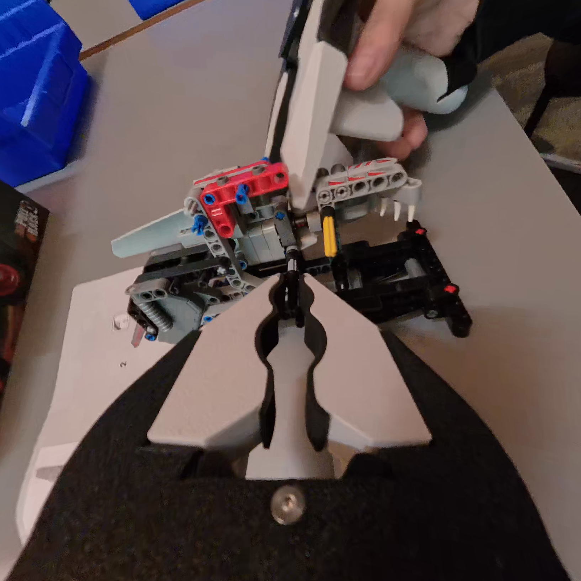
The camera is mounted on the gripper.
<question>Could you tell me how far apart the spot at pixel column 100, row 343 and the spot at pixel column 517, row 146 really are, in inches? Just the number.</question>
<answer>13.2</answer>
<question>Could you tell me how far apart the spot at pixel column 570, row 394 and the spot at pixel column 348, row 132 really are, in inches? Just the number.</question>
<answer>6.6</answer>
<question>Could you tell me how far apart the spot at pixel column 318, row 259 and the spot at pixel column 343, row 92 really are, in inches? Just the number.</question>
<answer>3.2</answer>
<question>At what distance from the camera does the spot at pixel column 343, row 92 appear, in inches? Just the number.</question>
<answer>5.6</answer>
